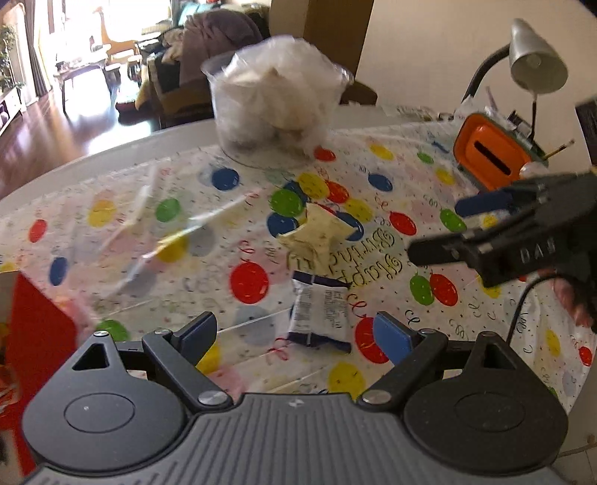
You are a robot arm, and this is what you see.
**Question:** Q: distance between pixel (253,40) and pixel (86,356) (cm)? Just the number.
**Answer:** 190.1

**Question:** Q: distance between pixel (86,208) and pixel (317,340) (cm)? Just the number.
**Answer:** 37.5

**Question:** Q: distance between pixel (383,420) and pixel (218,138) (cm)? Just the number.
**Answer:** 50.3

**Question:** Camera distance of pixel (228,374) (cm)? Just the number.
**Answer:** 23.7

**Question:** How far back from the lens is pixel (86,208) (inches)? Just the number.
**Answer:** 13.1

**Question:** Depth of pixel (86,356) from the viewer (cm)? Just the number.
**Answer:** 6.9

